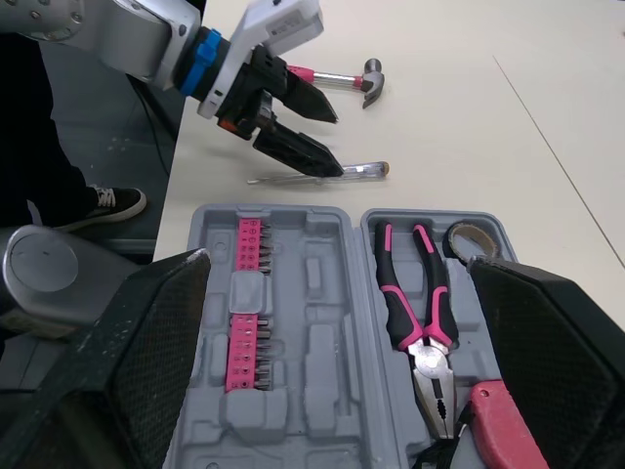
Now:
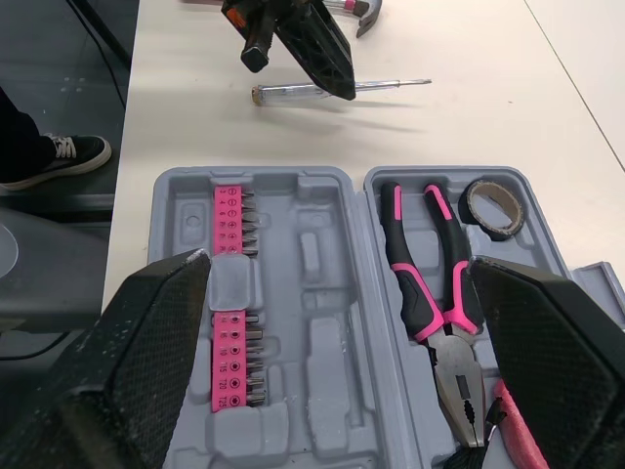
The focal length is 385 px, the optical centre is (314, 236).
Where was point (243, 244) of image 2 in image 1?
[259, 264]
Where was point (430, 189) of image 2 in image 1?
[416, 228]
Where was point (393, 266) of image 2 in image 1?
[381, 287]
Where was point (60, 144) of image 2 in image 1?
[102, 194]
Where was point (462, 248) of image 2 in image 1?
[441, 276]
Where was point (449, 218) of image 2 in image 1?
[432, 251]
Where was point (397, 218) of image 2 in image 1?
[387, 249]
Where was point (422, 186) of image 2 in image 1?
[410, 226]
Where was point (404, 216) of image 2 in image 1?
[394, 249]
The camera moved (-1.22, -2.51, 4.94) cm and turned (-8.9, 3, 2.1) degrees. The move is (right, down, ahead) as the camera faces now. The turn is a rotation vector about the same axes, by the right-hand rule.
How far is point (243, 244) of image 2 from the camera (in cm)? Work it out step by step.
In image 1: (259, 264)
Lens distortion: small
Without the rotation = (259, 264) rotated by (8.9, -3, -2.1) degrees = (238, 206)
Disparity in y = 206 - 244 = -38 px
Pixels from centre = 206 - 236 = -30 px
Depth = (focal length · move down - pixels from centre · move ahead) / disparity = (385 · (-2.51) - (-30) · 4.94) / (-38) = (-966.35 - (-148.2)) / (-38) = -818.15 / (-38) = 21.5 cm
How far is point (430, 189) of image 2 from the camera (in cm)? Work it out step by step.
In image 1: (416, 228)
Lens distortion: small
Without the rotation = (416, 228) rotated by (8.9, -3, -2.1) degrees = (395, 165)
Disparity in x = 395 - 430 = -35 px
Pixels from centre = 395 - 314 = 81 px
Depth = (focal length · move right - pixels from centre · move ahead) / disparity = (385 · (-1.22) - 81 · 4.94) / (-35) = (-469.7 - 400.14) / (-35) = -869.84 / (-35) = 24.9 cm
